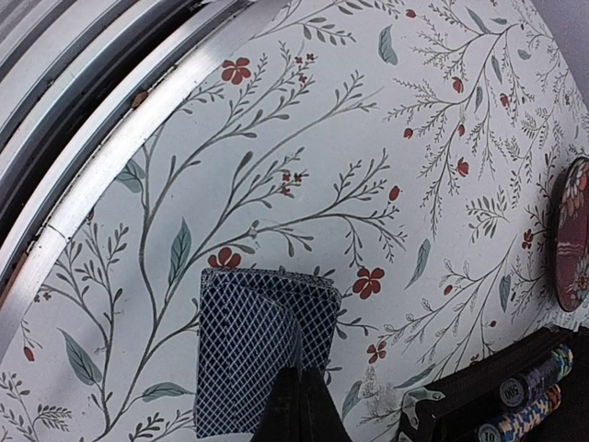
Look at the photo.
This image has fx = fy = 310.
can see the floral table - Yes.
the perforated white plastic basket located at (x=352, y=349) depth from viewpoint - No perforated white plastic basket visible.
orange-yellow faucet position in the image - No orange-yellow faucet in view.
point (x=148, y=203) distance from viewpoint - 0.129 metres.
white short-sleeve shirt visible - No.
